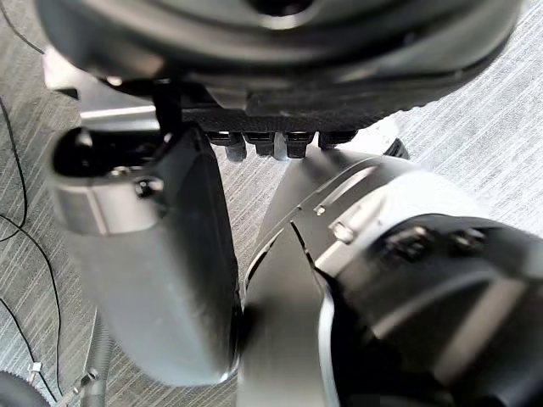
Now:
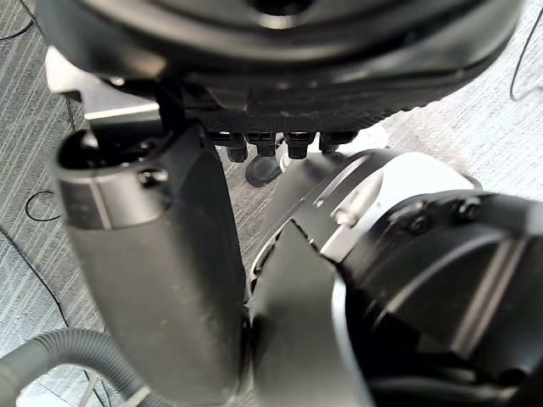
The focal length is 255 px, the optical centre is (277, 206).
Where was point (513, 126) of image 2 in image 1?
[445, 167]
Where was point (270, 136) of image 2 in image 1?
on the gripper
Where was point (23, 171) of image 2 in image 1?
out of view
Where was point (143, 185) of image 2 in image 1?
moved
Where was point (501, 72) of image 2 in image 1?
[434, 114]
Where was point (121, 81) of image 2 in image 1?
moved
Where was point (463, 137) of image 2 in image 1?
hidden
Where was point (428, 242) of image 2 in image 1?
on the gripper
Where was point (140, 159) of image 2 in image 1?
on the gripper
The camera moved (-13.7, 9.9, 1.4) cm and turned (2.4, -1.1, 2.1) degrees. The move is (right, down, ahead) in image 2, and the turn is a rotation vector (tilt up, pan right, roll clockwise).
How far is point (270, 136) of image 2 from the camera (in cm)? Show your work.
Same point in image 1: it moves with the camera, so can't triangulate
Depth by eye ≈ 10.7 cm
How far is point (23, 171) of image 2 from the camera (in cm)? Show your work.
Same point in image 1: out of view, so can't triangulate
Depth by eye ≈ 64.0 cm
